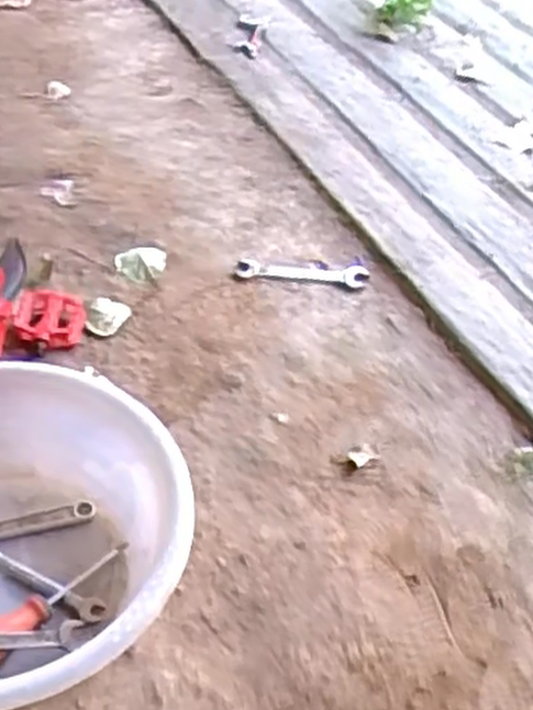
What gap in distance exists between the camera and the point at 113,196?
1.274m

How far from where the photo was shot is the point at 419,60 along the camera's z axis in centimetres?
154.5

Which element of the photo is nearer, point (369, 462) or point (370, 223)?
point (369, 462)

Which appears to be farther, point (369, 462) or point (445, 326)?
point (445, 326)

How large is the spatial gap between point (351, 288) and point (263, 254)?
13.5cm

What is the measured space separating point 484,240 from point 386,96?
37.1cm

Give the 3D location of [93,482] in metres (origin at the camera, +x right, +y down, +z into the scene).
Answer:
(-0.178, 0.132, 0.889)

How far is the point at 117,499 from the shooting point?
34.38 inches

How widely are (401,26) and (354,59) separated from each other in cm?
15.6

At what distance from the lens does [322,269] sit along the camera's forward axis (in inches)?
45.60

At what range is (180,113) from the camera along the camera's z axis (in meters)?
1.406

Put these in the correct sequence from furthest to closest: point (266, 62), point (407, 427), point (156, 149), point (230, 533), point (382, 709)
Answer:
point (266, 62)
point (156, 149)
point (407, 427)
point (230, 533)
point (382, 709)

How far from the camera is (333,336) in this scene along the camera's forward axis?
1.084 metres

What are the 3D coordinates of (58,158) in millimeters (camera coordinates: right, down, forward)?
(-316, -299, 1323)

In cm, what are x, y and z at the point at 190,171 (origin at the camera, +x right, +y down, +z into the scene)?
(-11.4, -27.7, 131.1)

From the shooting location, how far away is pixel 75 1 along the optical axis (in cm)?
169.4

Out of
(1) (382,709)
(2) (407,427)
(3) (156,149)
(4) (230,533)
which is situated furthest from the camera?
(3) (156,149)

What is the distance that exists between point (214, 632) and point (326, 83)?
38.15 inches

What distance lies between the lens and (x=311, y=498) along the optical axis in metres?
0.922

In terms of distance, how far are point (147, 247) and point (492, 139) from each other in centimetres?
58.9

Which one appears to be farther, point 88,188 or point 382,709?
point 88,188

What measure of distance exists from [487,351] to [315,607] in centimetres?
41.0

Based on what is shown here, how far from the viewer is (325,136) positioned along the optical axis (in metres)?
1.364
